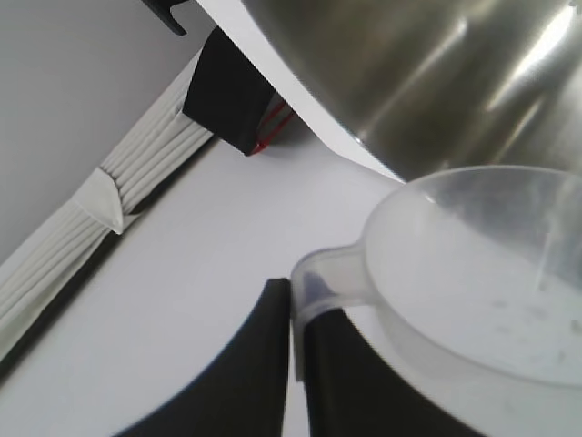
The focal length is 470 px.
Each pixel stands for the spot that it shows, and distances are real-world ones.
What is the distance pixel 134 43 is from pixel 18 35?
193 mm

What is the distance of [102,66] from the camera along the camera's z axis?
2.956 ft

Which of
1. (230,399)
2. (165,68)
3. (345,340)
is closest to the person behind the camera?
(230,399)

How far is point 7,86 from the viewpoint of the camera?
82.9 centimetres

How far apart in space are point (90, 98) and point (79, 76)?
0.148 ft

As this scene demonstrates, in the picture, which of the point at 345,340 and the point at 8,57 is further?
the point at 8,57

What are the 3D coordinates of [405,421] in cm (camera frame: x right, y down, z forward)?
(1.4, 2.8, 6.2)

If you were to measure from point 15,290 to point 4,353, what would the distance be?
0.112 meters

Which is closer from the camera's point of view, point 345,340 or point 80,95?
point 345,340

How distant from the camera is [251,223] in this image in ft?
2.279

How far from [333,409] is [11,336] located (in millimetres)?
960

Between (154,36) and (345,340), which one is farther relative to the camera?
(154,36)

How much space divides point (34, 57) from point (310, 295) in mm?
905

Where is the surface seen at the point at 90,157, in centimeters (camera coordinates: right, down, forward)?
(-42.3, -9.9, 96.7)

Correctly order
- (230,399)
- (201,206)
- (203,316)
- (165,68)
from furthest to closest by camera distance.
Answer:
(165,68), (201,206), (203,316), (230,399)

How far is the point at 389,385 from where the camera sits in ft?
0.244

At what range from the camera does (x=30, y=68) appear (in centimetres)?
83.6

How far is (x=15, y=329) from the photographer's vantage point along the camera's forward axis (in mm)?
850

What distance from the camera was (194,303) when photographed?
2.184 ft

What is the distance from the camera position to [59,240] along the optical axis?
888 millimetres

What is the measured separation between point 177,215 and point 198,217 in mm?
56

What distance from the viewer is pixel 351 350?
8.5cm

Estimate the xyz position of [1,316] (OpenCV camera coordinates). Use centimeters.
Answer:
(-52.7, 19.6, 84.4)
